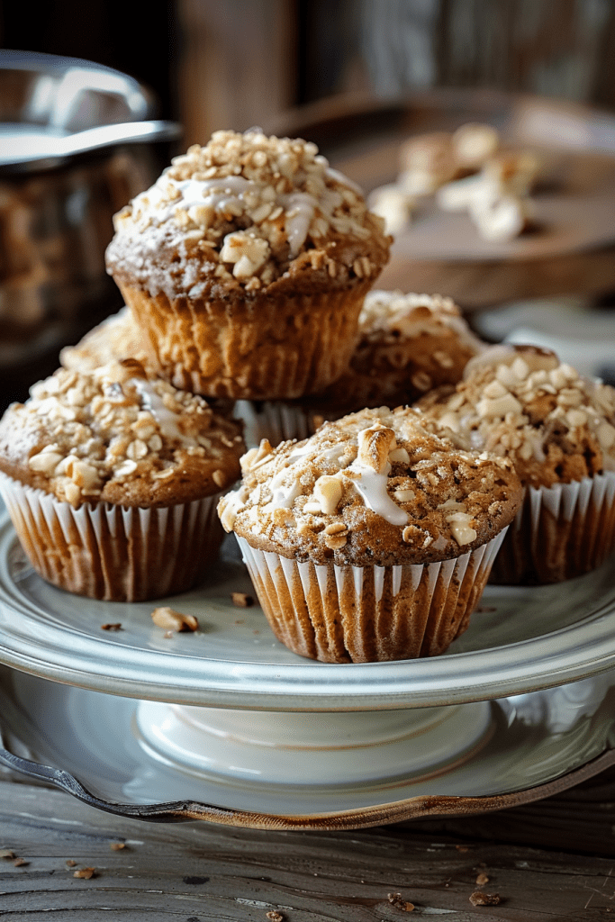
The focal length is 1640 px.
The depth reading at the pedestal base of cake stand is 41.7 cm.
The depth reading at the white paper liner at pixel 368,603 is 41.0 cm.
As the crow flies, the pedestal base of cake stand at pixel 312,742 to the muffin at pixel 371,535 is 5.9 cm.
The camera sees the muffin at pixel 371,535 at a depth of 39.8 cm.
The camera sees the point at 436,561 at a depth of 40.2 cm.
